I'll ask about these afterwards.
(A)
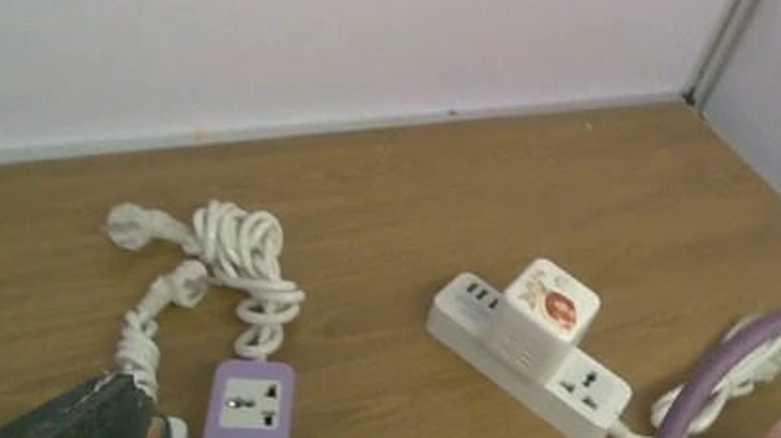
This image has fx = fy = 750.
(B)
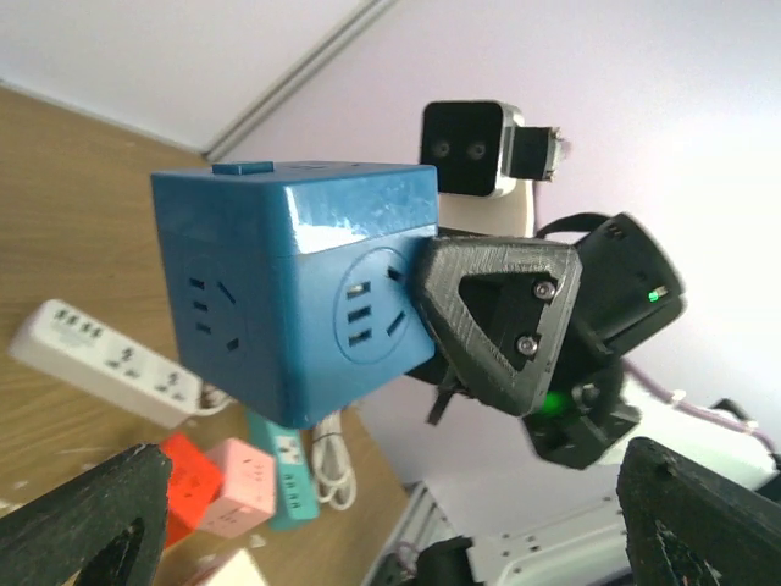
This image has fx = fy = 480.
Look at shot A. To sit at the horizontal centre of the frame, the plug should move left.
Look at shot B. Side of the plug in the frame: left.
